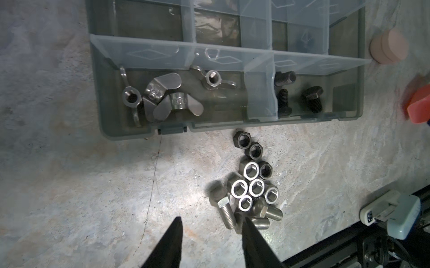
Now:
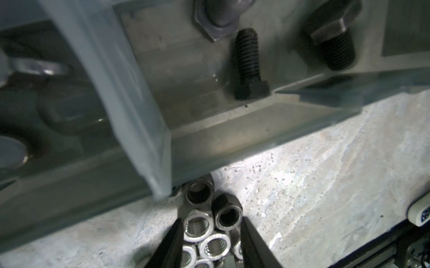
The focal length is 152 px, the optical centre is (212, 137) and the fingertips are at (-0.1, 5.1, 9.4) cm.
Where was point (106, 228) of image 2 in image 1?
[207, 161]
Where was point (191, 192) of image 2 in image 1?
[252, 151]
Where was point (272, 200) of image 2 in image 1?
[284, 175]
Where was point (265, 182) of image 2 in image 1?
[281, 161]
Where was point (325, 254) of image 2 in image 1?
[311, 231]
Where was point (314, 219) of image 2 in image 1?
[305, 198]
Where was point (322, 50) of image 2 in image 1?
[309, 103]
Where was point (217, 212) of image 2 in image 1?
[261, 165]
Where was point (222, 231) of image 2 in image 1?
[262, 179]
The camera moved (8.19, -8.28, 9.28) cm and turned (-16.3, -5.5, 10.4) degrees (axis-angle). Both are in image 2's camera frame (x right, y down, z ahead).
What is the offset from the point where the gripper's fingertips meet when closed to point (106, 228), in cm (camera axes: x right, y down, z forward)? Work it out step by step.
In image 1: (207, 161)
Lens distortion: small
With the camera's turn undone = (207, 161) rotated by (16.3, 5.5, -10.4) degrees = (222, 117)
Shift in x = 222 - 106 = 116 px
Pixels from centre = 222 - 212 = 10 px
Depth = (focal length * move right - pixels from centre * move ahead) / shift = (152 * 8.19 - 10 * 9.28) / 116 = (1244.88 - 92.8) / 116 = 1152.08 / 116 = 9.9 cm
Right of the camera ~ -6.9 cm
Down from the camera ~ 5.6 cm
From the fingertips = (right, down, depth) - fingertips = (-6.9, 5.6, 9.9) - (-0.1, 5.1, 9.4) = (-6.8, 0.5, 0.5) cm
Between the fingers? no
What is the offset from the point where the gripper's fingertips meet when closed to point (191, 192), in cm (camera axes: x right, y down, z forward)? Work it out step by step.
In image 1: (252, 151)
Lens distortion: small
With the camera's turn undone = (252, 151) rotated by (16.3, 5.5, -10.4) degrees = (267, 98)
Shift in y = 98 - 192 = -94 px
Pixels from centre = 98 - 137 = -39 px
Depth = (focal length * move down - pixels from centre * move ahead) / shift = (152 * (-8.28) - (-39) * 9.28) / (-94) = (-1258.56 - (-361.92)) / (-94) = -896.64 / (-94) = 9.5 cm
Right of the camera ~ -1.3 cm
Down from the camera ~ 3.3 cm
From the fingertips = (right, down, depth) - fingertips = (-1.3, 3.3, 9.5) - (-0.1, 5.1, 9.4) = (-1.2, -1.8, 0.1) cm
Between the fingers? maybe
